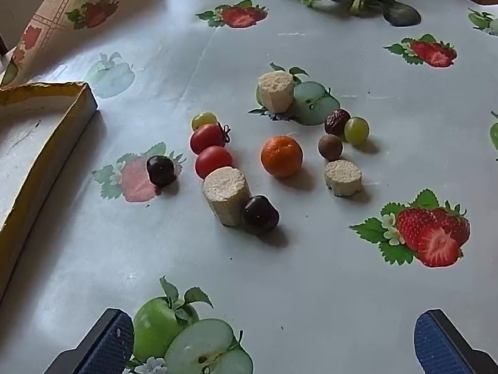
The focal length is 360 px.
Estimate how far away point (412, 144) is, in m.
0.32
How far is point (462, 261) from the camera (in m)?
0.24
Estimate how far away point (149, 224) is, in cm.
29.0
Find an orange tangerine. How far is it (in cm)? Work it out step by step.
Pixel: (282, 156)
Edges: (275, 136), (288, 178)
Size in pixels = sqrt((288 - 275)**2 + (178 - 136)**2) = 44 px
Actual size ~ 3.7 cm
Distance = focal length * actual size / size in pixels = 360 * 3.7 / 44 = 30.3 cm
